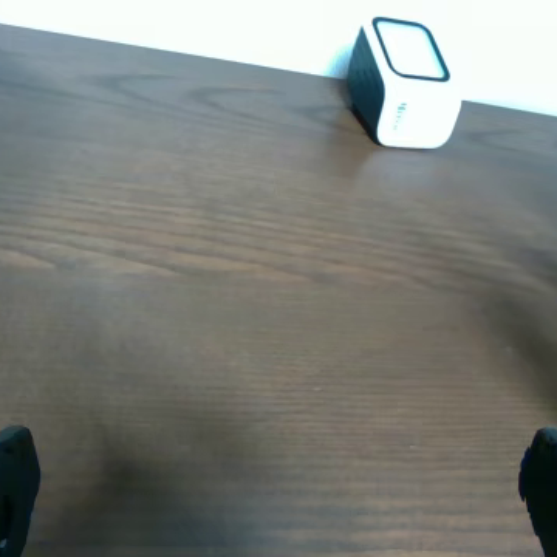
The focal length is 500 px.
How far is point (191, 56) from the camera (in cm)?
55.9
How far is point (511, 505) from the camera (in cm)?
25.6
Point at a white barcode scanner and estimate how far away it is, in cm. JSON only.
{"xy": [403, 92], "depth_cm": 46.4}
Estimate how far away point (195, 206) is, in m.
0.372
